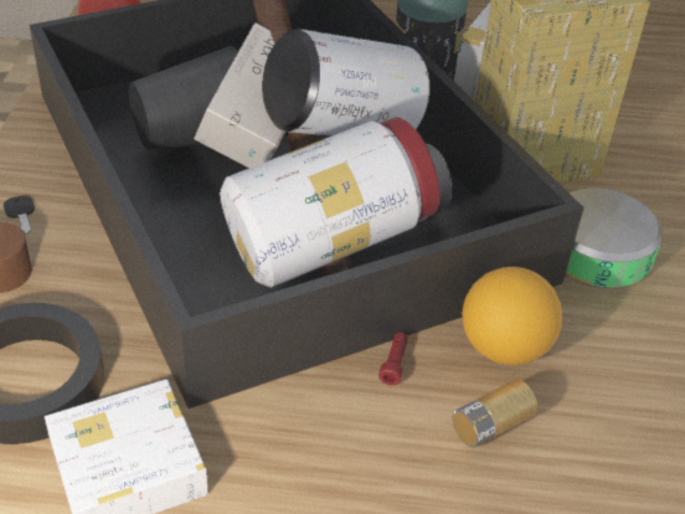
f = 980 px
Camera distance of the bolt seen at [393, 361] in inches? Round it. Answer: 26
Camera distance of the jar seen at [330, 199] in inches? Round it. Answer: 25
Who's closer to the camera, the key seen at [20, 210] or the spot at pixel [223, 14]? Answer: key seen at [20, 210]
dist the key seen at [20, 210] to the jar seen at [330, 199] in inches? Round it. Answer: 11
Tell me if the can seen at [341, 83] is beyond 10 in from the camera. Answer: Yes
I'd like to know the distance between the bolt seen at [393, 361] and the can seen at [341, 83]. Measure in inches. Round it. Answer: 8
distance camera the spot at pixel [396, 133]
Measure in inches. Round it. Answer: 26
